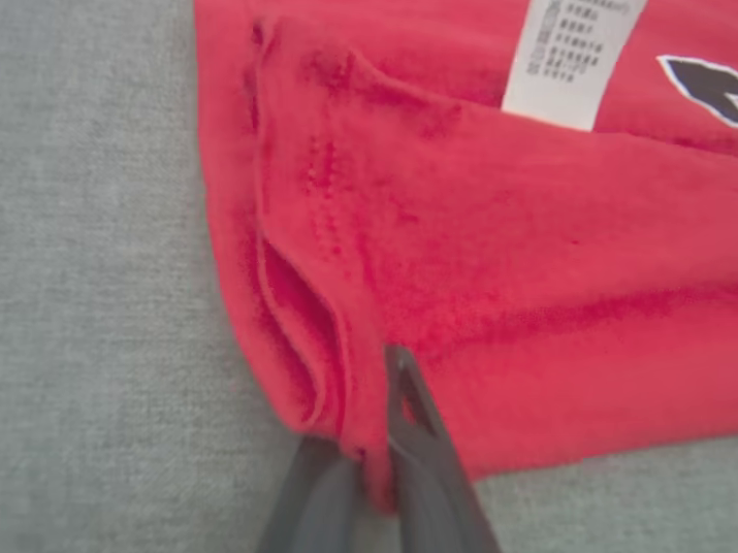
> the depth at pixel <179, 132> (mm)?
118
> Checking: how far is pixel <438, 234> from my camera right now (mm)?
110
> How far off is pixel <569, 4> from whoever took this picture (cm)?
10.9
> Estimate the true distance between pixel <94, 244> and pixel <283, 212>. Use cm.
3.7
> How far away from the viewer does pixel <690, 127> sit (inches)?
5.6
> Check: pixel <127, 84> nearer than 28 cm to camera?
yes
